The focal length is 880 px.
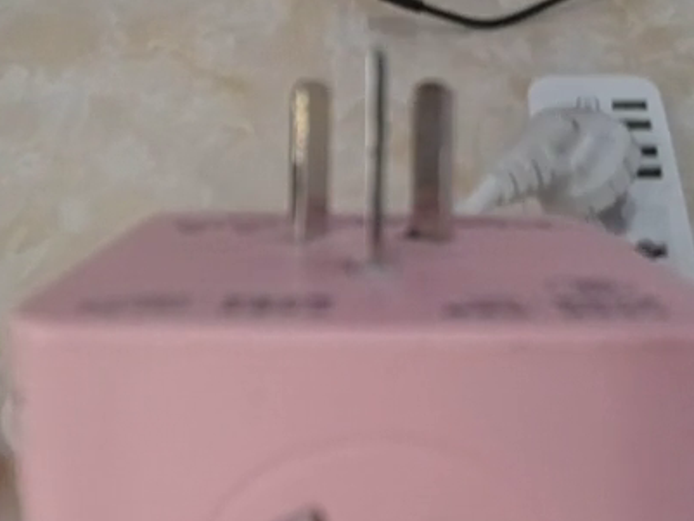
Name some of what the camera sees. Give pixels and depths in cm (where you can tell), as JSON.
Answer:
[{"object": "white power strip", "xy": [661, 198], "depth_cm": 29.6}, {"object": "white plug", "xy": [565, 151]}]

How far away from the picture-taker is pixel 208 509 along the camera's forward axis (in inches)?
2.56

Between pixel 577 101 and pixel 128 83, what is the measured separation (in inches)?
7.37

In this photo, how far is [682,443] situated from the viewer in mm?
64

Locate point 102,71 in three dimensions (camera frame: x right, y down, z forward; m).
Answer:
(-0.107, -0.082, 0.374)

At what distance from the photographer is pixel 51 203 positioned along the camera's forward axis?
1.130ft

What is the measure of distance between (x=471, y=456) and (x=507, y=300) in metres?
0.013

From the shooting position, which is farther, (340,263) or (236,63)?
(236,63)

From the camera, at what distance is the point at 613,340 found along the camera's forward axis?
0.063 m

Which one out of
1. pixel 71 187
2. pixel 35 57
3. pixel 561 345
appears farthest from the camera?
pixel 35 57

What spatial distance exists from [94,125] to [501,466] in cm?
32.7

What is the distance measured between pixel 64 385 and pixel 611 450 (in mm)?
41

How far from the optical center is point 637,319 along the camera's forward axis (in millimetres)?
66

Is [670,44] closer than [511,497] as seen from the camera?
No

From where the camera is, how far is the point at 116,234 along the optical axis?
335 millimetres

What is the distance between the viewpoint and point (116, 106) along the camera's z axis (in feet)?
1.195

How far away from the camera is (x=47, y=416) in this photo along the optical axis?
0.065 metres

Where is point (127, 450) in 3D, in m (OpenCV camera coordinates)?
(-0.016, 0.014, 0.065)
